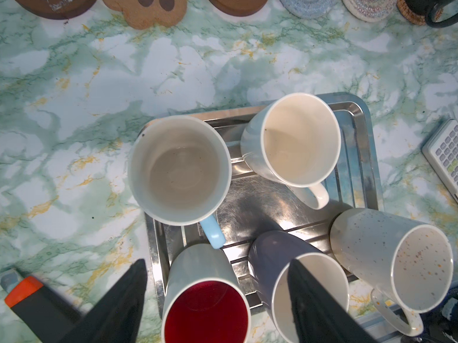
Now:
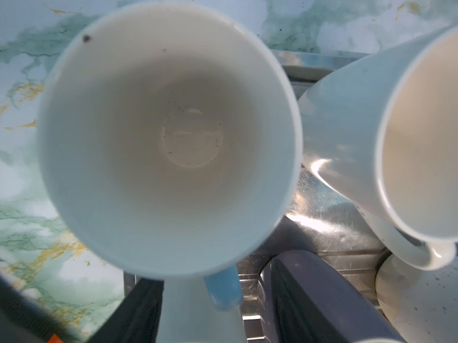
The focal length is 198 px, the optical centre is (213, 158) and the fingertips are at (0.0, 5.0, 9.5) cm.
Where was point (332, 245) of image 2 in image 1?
[293, 223]
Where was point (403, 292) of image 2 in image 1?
[341, 240]
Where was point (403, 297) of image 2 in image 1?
[342, 243]
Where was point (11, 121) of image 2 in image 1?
[70, 184]
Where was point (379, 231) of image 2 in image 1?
[302, 198]
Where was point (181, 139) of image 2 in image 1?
[178, 173]
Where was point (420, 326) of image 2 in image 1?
[352, 257]
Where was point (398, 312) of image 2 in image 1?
[342, 255]
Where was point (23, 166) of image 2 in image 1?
[78, 212]
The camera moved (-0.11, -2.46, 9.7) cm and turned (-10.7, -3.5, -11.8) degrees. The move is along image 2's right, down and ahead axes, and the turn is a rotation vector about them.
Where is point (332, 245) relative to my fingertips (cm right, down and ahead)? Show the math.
Same point in image 1: (293, 223)
Lens distortion: small
With the camera's turn undone = (293, 223) rotated by (10.7, 3.5, 11.8) degrees = (292, 201)
Shift in y = 201 - 245 = -44 px
Pixels from centre = 201 - 158 = 43 px
Depth = (focal length * move down - pixels from centre * move ahead) / shift = (198 * (-2.46) - 43 * 9.7) / (-44) = (-487.08 - 417.1) / (-44) = -904.18 / (-44) = 20.5 cm
Right of the camera ~ 12.4 cm
Down from the camera ~ 8.5 cm
Offset = (right, down, depth) - fingertips = (12.4, 8.5, 20.5) - (0.0, 5.0, 9.5) = (12.4, 3.5, 11.0) cm
Between the fingers? no
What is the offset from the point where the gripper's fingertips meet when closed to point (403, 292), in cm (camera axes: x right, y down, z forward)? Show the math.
Same point in image 1: (341, 240)
Lens distortion: small
With the camera's turn undone = (341, 240) rotated by (10.7, 3.5, 11.8) degrees = (334, 226)
Shift in x = 334 - 403 = -69 px
Pixels from centre = 334 - 213 = 121 px
Depth = (focal length * move right - pixels from centre * move ahead) / shift = (198 * (-0.11) - 121 * 9.7) / (-69) = (-21.78 - 1173.7) / (-69) = -1195.48 / (-69) = 17.3 cm
Right of the camera ~ 16.6 cm
Down from the camera ~ 11.1 cm
Offset = (right, down, depth) - fingertips = (16.6, 11.1, 17.3) - (0.0, 5.0, 9.5) = (16.6, 6.1, 7.8) cm
Between the fingers? no
